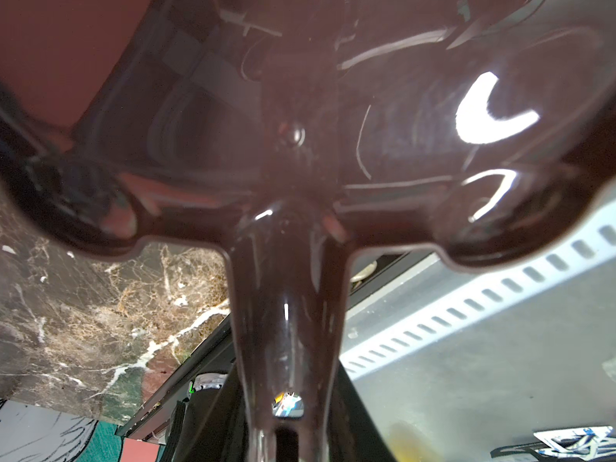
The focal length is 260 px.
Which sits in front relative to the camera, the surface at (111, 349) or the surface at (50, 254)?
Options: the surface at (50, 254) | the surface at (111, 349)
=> the surface at (50, 254)
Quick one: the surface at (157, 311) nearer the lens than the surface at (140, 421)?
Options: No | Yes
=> Yes
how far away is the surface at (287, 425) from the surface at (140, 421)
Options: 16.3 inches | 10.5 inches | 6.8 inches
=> 16.3 inches
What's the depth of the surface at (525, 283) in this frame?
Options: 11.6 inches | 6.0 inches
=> 6.0 inches
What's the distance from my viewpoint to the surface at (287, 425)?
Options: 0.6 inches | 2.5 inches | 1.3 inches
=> 2.5 inches
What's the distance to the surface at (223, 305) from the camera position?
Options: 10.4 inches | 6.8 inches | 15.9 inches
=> 6.8 inches
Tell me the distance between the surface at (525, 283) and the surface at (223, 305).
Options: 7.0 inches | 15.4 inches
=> 7.0 inches
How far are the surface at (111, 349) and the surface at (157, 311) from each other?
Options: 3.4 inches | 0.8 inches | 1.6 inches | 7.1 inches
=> 3.4 inches
